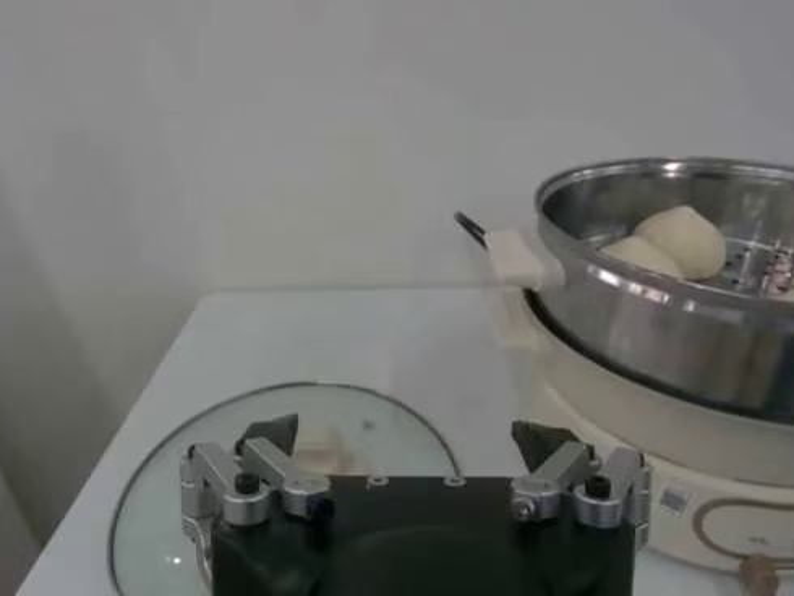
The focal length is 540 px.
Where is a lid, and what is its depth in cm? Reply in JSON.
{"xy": [363, 434], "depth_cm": 50.7}
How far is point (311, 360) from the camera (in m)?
0.615
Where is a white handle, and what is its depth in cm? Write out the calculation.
Location: (529, 268)
Opposite edges: (491, 259), (558, 259)
Size in pixels = 558 - 491 = 67 px
Physical size ≈ 4.8 cm
Distance = focal length × physical size / size in pixels = 540 × 4.8 / 67 = 38.7 cm
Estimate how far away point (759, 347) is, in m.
0.295
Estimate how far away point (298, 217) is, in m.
0.706
